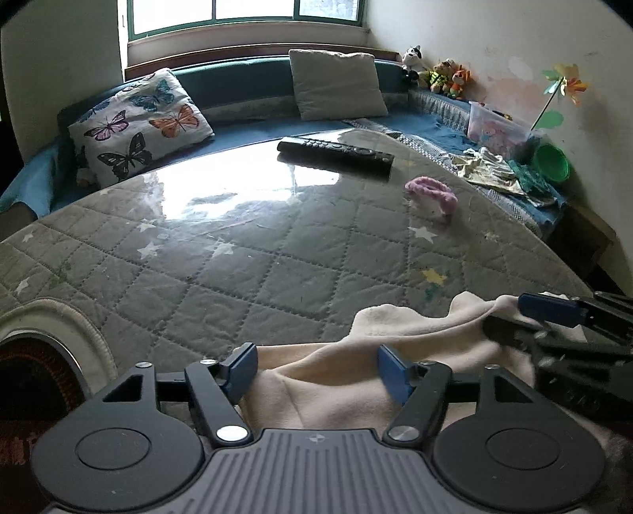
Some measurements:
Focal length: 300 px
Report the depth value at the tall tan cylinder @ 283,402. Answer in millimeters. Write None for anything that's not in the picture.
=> None
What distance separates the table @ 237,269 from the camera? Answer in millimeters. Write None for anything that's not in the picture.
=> Approx. 237 millimetres
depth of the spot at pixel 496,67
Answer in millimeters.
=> Approx. 1253 millimetres
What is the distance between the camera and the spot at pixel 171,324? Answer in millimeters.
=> Approx. 196 millimetres
